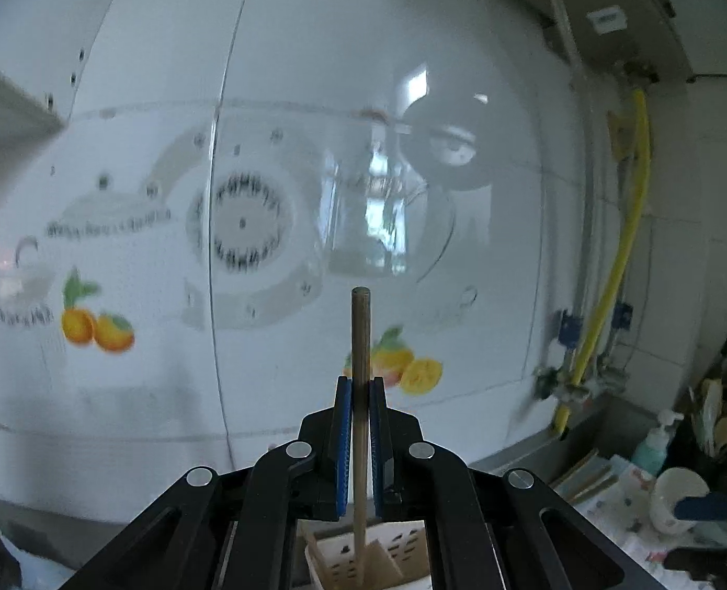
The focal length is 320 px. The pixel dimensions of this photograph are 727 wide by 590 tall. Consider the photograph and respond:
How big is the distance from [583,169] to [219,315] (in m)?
0.469

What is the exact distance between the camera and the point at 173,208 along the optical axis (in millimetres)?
182

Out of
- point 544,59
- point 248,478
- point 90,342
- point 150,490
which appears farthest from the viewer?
point 544,59

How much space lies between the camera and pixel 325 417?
0.317 ft

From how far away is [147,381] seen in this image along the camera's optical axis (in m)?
0.192

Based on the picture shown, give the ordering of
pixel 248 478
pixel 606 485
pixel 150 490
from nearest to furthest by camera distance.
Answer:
pixel 248 478
pixel 150 490
pixel 606 485

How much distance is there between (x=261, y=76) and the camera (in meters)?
0.186

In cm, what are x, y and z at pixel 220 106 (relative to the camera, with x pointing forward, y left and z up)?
(18.0, 9.9, 13.2)

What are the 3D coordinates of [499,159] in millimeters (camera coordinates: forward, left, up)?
(281, -135, 136)

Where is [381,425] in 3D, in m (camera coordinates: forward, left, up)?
(0.088, -0.005, -0.038)

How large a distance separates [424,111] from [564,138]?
8.86 inches

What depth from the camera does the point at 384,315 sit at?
259mm

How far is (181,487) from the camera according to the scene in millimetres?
59

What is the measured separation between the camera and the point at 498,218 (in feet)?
0.957

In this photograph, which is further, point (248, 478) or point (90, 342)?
point (90, 342)

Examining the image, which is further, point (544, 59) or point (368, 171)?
point (544, 59)

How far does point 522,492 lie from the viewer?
0.194 ft

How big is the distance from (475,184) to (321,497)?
0.281 meters

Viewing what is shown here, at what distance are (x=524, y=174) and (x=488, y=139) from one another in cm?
6.1

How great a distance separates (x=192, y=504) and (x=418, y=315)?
0.774 ft

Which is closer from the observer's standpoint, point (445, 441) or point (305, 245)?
point (305, 245)

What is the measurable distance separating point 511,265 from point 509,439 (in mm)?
239

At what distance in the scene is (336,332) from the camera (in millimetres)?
245
